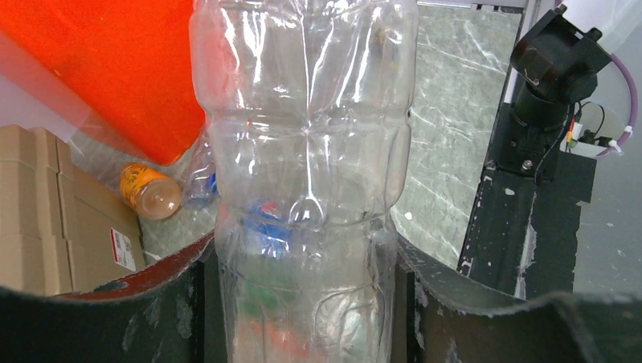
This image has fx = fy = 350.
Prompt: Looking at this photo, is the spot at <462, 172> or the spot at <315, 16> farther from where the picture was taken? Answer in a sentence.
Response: Measured from the camera, the farther of the spot at <462, 172> and the spot at <315, 16> is the spot at <462, 172>.

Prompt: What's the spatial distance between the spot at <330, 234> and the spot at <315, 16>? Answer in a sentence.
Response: The distance separating the spot at <330, 234> and the spot at <315, 16> is roughly 0.065 m.

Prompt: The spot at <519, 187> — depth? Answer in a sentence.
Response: The z-distance from the camera to the spot at <519, 187> is 0.437 m.

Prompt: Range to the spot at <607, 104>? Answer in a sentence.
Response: Seen from the camera, the spot at <607, 104> lies at a depth of 0.470 m.

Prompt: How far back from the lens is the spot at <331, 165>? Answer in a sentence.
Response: From the viewpoint of this photo, the spot at <331, 165> is 0.107 m away.

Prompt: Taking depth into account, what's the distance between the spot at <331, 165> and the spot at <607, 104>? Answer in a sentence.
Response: The distance of the spot at <331, 165> from the spot at <607, 104> is about 0.545 m.

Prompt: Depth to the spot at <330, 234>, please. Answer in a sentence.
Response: The distance from the camera to the spot at <330, 234> is 0.109 m.

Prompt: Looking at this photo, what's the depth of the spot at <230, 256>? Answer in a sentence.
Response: Seen from the camera, the spot at <230, 256> lies at a depth of 0.111 m.

